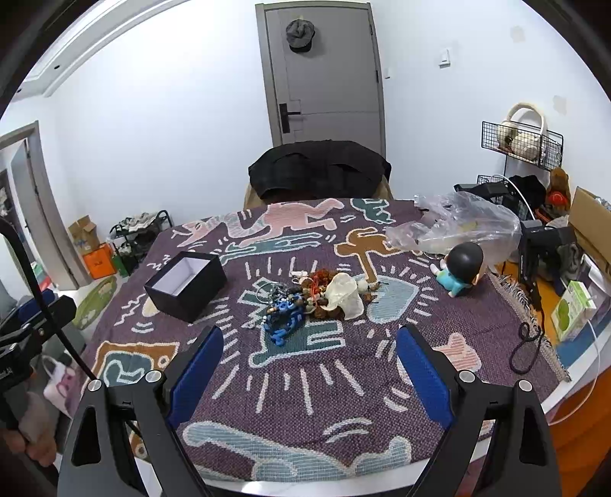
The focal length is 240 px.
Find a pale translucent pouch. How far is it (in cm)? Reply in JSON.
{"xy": [345, 297], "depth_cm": 30.3}
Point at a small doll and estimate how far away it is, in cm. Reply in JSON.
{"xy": [460, 272], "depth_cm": 29.1}
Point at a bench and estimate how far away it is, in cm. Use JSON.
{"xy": [439, 318], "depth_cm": 29.2}
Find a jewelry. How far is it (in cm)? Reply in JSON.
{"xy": [305, 302], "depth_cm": 32.4}
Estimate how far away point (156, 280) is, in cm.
36.4
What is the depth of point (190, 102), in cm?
129.7
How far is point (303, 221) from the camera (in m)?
0.586
